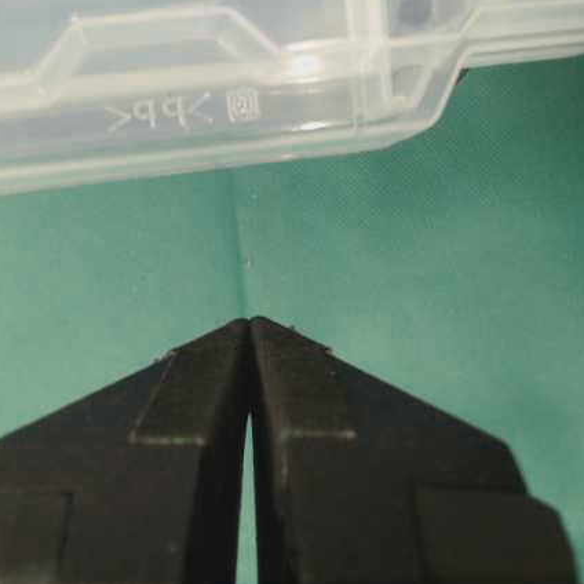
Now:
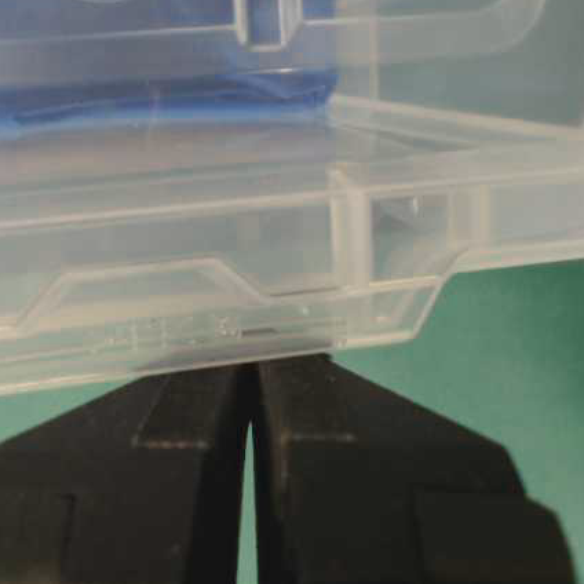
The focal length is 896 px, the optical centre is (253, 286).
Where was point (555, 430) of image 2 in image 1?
out of view
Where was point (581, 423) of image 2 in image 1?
out of view
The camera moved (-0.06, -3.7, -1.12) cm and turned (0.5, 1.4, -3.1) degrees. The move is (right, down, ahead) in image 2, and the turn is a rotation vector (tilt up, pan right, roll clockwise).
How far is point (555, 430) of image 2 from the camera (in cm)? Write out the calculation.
In image 1: out of view, so can't triangulate
Depth by eye ≈ 31.9 cm
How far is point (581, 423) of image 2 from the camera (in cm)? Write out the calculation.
In image 1: out of view, so can't triangulate
Depth by eye ≈ 32.0 cm
